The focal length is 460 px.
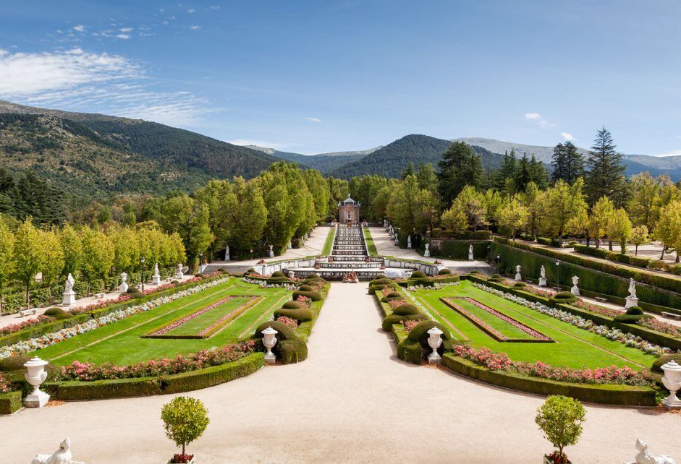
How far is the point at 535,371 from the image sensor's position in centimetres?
1481

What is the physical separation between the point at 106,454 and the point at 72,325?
47.8 ft

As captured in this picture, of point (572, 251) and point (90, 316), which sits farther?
point (572, 251)

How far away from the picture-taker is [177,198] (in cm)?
5016

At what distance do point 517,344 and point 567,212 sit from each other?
122ft

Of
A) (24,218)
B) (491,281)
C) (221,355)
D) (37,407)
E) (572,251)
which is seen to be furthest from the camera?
(24,218)

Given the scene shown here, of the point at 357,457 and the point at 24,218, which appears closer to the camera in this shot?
the point at 357,457

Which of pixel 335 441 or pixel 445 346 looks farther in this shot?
pixel 445 346

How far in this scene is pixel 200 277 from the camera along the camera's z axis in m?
43.4

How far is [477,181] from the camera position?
242 ft

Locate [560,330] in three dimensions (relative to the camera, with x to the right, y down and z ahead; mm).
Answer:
(11061, 4975, 22812)

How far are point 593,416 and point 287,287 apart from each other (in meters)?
30.2

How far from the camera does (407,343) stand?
18606mm

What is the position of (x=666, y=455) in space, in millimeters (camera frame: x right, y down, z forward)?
(6800, 4679, 9380)

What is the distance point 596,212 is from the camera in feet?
164

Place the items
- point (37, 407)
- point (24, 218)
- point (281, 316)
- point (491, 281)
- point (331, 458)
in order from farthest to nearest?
point (24, 218), point (491, 281), point (281, 316), point (37, 407), point (331, 458)

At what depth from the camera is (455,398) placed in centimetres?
1403

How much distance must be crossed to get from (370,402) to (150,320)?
16.8 metres

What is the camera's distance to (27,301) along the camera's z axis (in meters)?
30.6

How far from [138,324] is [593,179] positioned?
6440 cm

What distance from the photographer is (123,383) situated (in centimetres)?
1439

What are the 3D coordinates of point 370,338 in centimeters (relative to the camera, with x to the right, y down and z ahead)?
(148, 519, 2216)

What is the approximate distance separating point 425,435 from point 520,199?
206 feet
